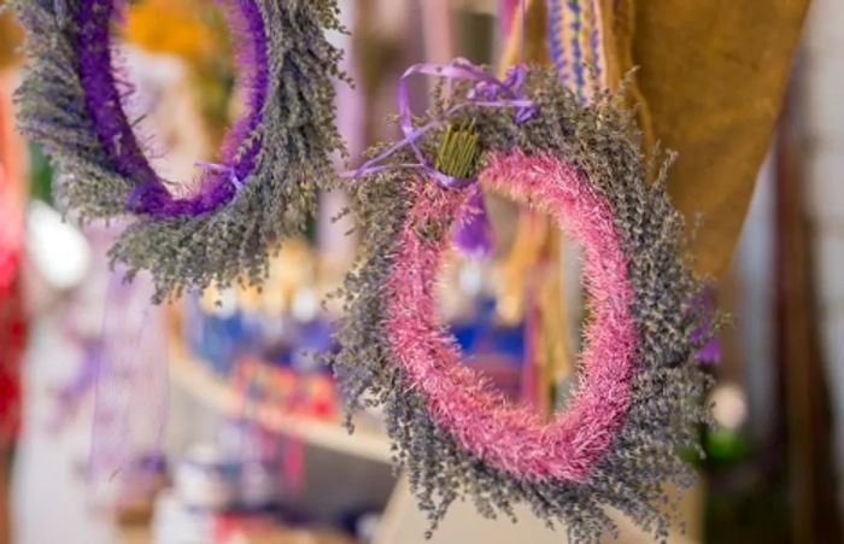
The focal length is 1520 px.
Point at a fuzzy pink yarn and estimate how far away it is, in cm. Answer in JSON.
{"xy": [464, 384], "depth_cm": 86.2}
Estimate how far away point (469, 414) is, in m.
0.852
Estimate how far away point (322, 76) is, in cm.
84.6
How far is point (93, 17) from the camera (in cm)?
92.8
